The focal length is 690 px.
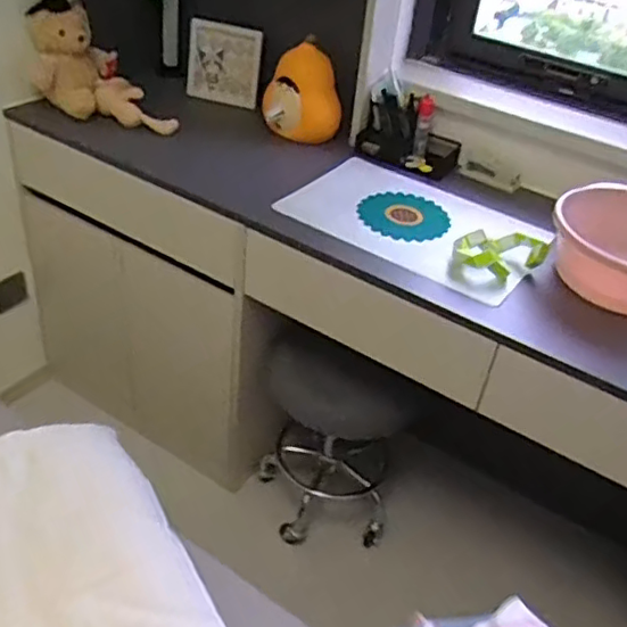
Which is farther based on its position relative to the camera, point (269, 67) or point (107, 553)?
point (269, 67)

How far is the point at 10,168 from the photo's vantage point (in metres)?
1.571

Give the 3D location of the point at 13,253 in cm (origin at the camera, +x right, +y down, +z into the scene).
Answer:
(-71.9, -14.4, 166.1)

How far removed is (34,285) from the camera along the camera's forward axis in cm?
170.6

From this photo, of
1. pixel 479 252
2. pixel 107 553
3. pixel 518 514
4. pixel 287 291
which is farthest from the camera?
pixel 518 514

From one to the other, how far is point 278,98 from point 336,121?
13.0 centimetres

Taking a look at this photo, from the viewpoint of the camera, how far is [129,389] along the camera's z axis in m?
1.671

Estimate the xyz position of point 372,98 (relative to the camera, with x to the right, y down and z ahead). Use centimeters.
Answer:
(12.2, -44.5, 142.8)

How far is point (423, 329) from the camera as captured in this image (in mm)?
1130

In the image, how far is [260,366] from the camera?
141.2 cm

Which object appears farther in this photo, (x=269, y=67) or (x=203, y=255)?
(x=269, y=67)

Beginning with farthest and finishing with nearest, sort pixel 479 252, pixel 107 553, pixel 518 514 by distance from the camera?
pixel 518 514 → pixel 479 252 → pixel 107 553

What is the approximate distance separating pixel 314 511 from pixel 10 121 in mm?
1077

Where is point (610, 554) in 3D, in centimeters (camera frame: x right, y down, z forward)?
(61.1, 49.7, 142.9)

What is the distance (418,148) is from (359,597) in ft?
3.288

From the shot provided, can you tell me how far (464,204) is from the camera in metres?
1.314

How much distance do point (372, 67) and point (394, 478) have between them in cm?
87.7

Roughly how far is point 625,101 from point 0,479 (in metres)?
1.323

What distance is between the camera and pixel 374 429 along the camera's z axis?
1357mm

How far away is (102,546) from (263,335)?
1.740ft

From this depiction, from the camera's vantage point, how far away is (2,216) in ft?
5.292

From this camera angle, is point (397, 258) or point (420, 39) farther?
point (420, 39)

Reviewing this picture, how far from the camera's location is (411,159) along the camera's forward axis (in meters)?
1.437
